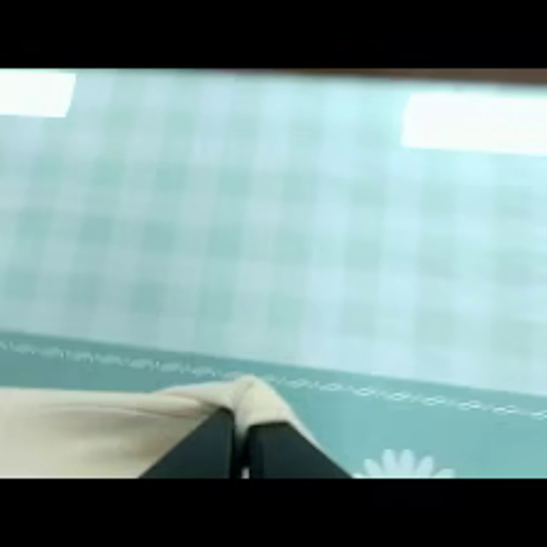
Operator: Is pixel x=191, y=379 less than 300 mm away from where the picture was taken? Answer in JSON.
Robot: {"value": false}
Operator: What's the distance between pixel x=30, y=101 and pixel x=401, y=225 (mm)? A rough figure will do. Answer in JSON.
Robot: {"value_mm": 503}
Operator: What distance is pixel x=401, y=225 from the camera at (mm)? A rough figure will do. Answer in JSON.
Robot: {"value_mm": 640}
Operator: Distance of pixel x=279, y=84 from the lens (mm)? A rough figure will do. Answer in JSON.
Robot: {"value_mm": 713}
